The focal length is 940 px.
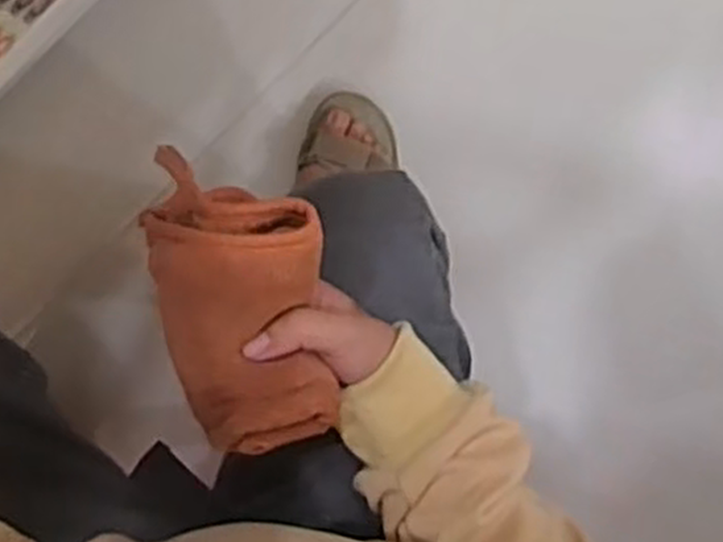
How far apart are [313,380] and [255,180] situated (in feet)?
1.888

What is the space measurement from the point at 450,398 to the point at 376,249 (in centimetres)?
10.0

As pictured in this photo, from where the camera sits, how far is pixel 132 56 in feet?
3.442

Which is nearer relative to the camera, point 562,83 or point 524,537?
point 524,537

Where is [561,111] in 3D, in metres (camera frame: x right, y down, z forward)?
(0.209, -0.169, 1.042)

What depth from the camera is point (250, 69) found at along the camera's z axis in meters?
1.035

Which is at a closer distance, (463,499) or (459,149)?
(463,499)

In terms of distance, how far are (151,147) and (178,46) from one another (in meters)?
0.117

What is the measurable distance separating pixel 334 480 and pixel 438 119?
55.9cm

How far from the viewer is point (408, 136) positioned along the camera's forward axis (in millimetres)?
1043

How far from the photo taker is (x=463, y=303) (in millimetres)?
1054

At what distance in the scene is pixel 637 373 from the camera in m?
1.089

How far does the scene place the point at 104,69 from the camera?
1.053m

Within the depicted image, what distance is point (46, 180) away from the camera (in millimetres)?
1087

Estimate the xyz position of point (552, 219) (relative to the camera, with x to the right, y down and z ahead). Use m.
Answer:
(0.203, -0.055, 1.056)

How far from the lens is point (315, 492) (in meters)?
0.589

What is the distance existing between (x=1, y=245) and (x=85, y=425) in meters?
0.245

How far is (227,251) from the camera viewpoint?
42.9cm

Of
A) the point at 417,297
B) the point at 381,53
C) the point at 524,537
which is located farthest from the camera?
the point at 381,53

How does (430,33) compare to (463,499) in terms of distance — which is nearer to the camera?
(463,499)

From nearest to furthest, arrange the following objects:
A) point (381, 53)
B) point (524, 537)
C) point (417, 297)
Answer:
point (524, 537) < point (417, 297) < point (381, 53)

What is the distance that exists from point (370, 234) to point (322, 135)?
41.8 cm

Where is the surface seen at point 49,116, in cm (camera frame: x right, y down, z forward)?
(-36.0, -17.9, 106.1)
